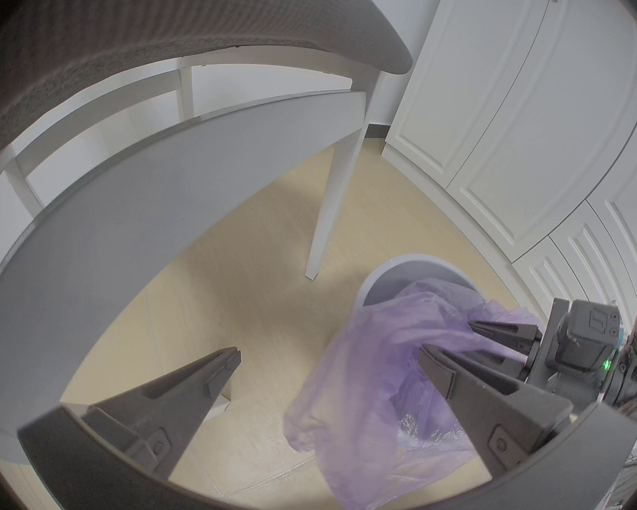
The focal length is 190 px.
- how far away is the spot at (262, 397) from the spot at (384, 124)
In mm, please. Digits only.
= 1384
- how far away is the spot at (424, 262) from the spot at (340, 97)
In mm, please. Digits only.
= 224
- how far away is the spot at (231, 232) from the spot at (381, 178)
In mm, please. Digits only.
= 657
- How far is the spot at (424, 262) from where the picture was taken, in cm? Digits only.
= 24.8
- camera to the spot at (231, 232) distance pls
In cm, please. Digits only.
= 50.2
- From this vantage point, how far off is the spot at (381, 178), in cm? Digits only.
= 80.3
